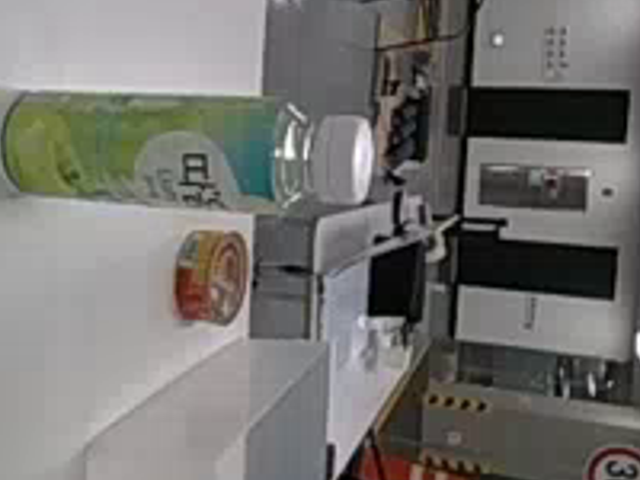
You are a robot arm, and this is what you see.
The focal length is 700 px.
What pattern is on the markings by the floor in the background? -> black and yellow stripes
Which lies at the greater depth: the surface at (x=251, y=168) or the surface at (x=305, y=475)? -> The surface at (x=305, y=475)
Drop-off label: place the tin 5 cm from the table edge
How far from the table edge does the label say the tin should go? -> 5 cm
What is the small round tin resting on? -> a white tabletop
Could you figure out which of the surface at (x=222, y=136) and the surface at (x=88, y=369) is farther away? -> The surface at (x=88, y=369)
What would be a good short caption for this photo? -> Drink bottle and small tin on a white table, seen sideways
